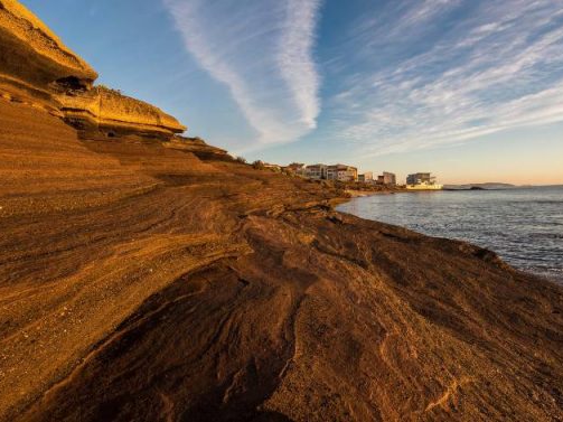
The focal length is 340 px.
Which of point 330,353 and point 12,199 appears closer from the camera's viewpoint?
point 330,353

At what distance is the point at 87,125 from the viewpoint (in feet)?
54.7

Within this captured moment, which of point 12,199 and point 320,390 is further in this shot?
point 12,199

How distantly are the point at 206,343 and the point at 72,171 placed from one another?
20.9 ft

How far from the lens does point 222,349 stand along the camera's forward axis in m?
4.95

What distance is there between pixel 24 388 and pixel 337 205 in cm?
4707

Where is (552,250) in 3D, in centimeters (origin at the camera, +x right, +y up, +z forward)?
(1559, -225, 1894)

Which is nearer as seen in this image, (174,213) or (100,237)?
(100,237)

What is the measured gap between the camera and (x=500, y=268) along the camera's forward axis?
12.6 m

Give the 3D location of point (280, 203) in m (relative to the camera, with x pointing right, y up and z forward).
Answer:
(-0.03, 0.53, 23.21)

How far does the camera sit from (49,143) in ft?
30.7

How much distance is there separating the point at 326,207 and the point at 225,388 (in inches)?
999

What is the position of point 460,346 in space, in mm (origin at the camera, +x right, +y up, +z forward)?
(3290, -2481, 6090)

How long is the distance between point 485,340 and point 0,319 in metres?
8.14

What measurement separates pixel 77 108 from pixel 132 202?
1035 cm

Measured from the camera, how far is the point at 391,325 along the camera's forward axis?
5.94 m

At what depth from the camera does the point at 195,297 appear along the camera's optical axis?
20.9ft

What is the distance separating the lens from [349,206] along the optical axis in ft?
159

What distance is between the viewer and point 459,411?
4226 millimetres

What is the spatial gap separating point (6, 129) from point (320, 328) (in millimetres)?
8909

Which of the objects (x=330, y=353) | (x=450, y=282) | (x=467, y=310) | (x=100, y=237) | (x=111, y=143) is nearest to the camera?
(x=330, y=353)

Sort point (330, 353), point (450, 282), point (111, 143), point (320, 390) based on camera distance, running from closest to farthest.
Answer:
point (320, 390) → point (330, 353) → point (450, 282) → point (111, 143)

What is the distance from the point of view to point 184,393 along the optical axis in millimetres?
4150
